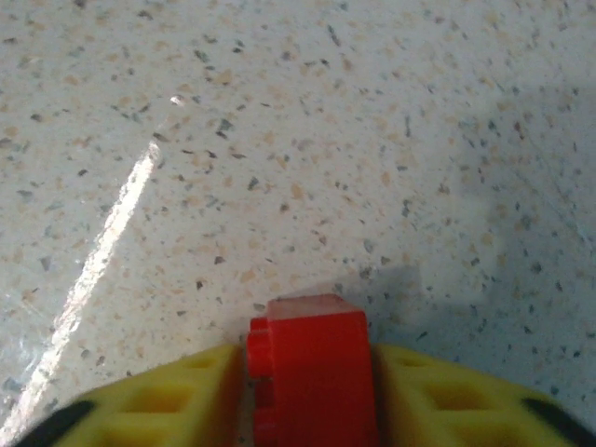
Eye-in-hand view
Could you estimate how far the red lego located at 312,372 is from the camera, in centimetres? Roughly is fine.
7 cm.

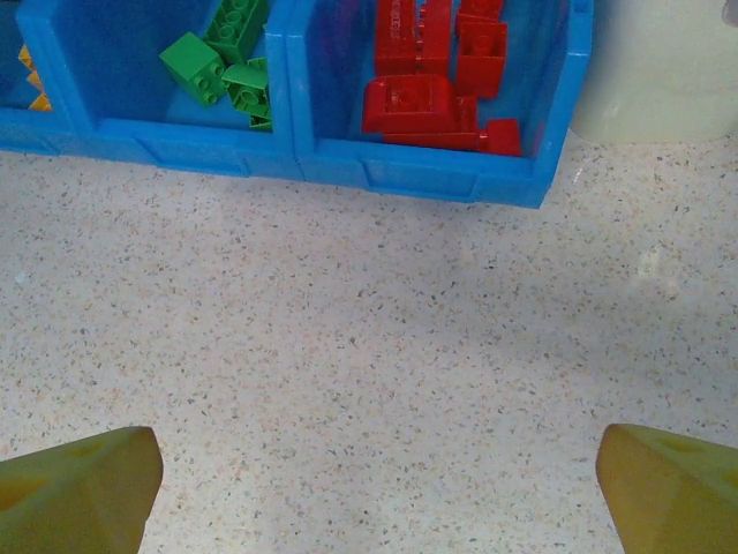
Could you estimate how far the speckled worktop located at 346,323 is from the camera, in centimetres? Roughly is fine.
29 cm.

